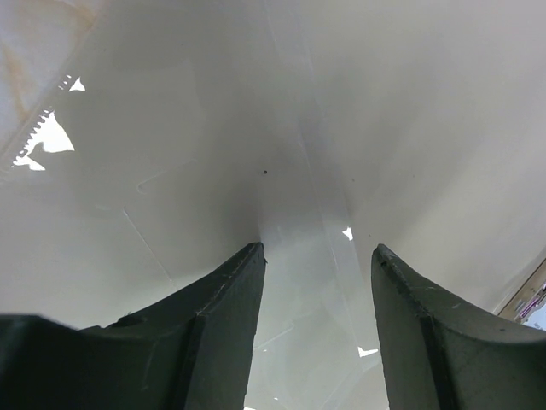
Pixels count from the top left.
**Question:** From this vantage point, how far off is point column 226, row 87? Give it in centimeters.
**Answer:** 12

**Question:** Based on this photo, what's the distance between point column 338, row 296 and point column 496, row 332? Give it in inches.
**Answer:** 5

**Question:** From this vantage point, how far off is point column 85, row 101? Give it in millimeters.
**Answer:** 115

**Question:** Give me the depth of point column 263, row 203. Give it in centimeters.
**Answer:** 14

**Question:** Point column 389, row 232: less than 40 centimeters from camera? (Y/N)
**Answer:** Y

